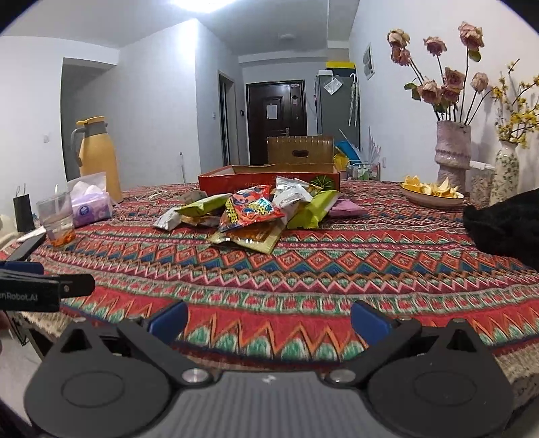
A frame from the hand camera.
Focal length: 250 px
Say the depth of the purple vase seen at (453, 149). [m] The purple vase seen at (453, 149) sits about 0.574 m away.
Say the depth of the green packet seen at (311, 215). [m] The green packet seen at (311, 215) sits about 0.388 m away.
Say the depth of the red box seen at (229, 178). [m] The red box seen at (229, 178) sits about 0.553 m away.
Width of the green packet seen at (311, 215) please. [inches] Around 1.3 in, I'd say.
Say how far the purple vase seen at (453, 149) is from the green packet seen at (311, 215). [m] My estimate is 0.581 m.
